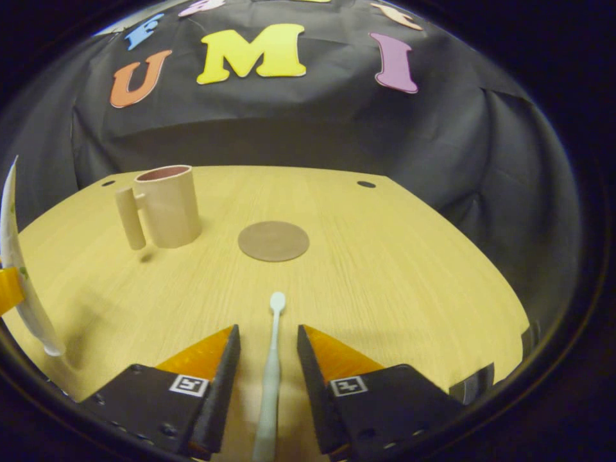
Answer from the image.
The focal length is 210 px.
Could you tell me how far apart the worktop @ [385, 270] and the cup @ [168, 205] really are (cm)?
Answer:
about 25.1 centimeters
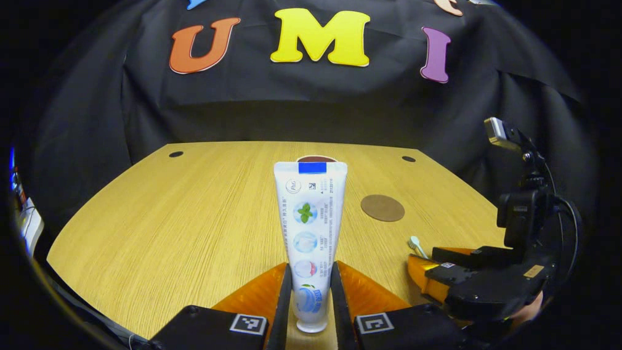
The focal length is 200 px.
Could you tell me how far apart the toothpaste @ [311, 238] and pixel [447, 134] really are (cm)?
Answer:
about 87.5 centimeters
